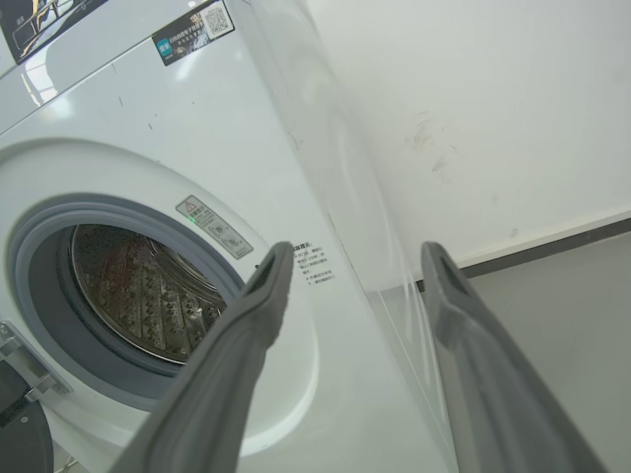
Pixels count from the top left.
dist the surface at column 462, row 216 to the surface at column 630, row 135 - 45.2 cm
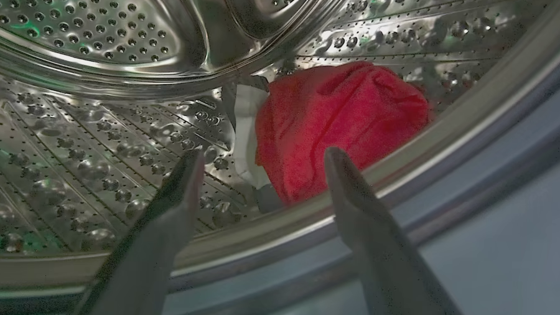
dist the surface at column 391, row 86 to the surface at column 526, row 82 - 10.9 cm
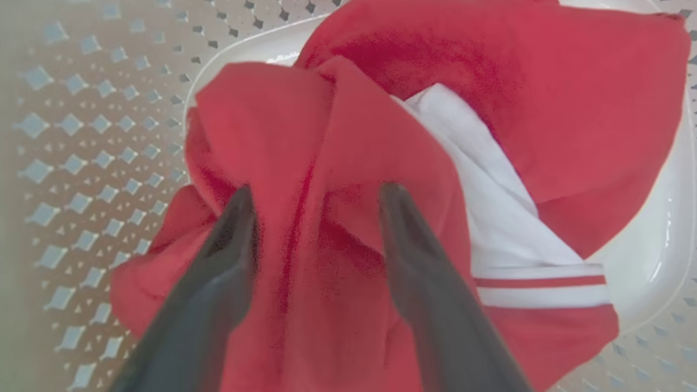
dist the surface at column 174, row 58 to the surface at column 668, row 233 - 27.3 cm
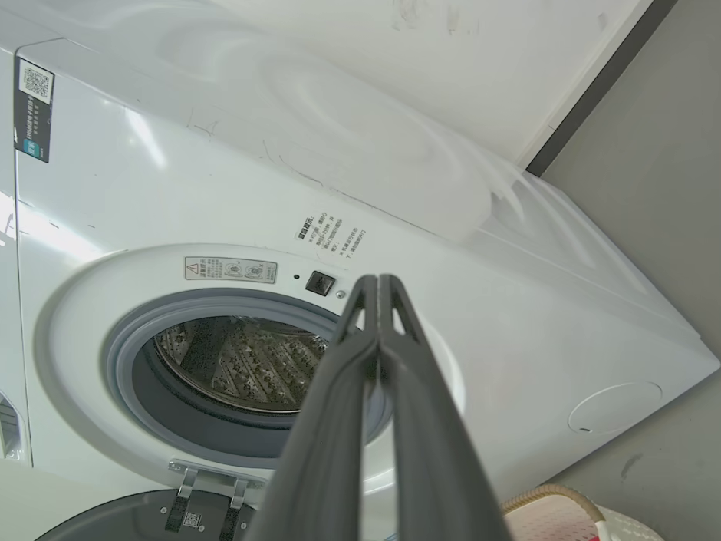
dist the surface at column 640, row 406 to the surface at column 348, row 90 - 58.3 cm
